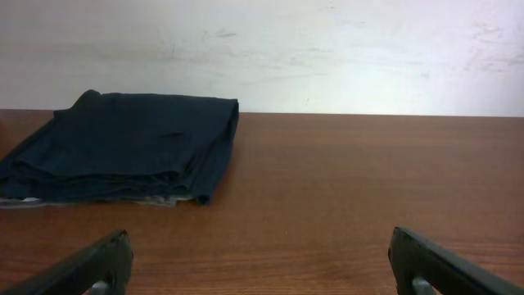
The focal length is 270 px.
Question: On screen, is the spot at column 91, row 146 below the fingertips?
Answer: No.

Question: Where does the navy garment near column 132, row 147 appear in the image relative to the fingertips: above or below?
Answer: Above.

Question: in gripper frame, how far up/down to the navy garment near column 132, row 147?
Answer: 0.095 m down.

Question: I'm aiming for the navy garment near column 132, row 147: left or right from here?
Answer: Left.

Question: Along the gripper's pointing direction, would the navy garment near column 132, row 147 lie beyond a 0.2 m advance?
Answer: Yes.

